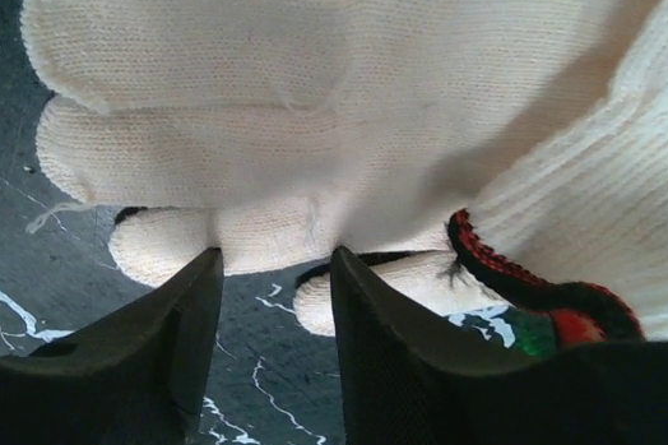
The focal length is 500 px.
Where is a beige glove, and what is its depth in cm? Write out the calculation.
Position in the image: (300, 96)
Opposite edges: (46, 109), (588, 109)
Size in the image = 588 − 46 = 542 px
Real size ≈ 12.1 cm
Depth = focal length × real size ÷ size in the image = 500 × 12.1 ÷ 542 = 11.2 cm
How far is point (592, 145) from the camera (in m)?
0.106
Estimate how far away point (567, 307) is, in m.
0.104
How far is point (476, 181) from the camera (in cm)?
12.2
